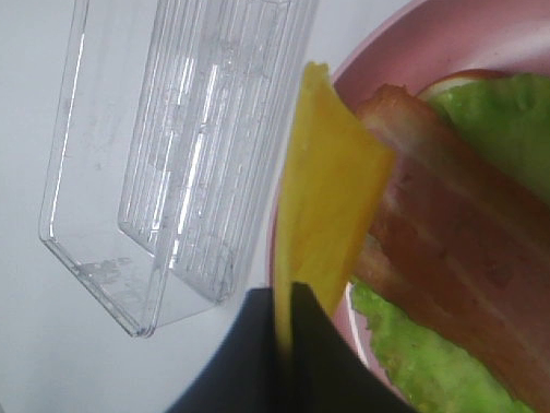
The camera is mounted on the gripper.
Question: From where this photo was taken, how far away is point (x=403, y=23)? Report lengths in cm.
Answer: 18 cm.

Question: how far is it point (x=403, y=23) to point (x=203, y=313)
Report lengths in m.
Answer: 0.20 m.

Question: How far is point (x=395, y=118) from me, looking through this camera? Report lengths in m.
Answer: 0.18 m.

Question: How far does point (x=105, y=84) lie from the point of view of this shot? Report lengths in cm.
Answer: 35 cm.

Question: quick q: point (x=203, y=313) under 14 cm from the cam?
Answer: No.

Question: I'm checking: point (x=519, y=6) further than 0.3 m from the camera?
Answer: No.

